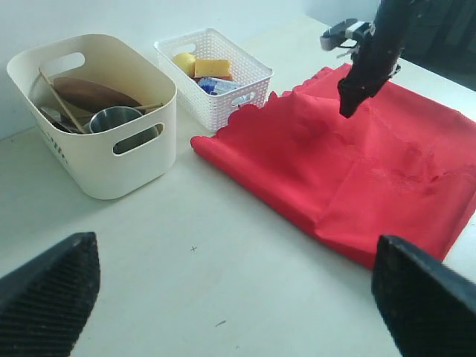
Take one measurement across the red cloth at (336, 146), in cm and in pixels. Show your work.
Actual size ≈ 36.3 cm
Edges: (265, 105), (467, 221)
Size in the image = √((467 − 265)² + (221 − 105)²) = 233 px
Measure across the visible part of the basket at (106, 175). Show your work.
Actual size ≈ 27.1 cm
Edges: (69, 38), (147, 181)
Size in the image = √((147 − 69)² + (181 − 38)²) = 163 px
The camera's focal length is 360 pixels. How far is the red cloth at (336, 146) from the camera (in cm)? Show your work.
Distance from the camera = focal length × actual size ÷ size in the image = 360 × 36.3 ÷ 233 = 56.1 cm
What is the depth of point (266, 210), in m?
0.553
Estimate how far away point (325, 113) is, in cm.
64.1
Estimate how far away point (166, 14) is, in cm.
71.9
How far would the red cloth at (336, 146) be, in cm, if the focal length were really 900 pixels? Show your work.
Distance from the camera = focal length × actual size ÷ size in the image = 900 × 36.3 ÷ 233 = 140.2 cm
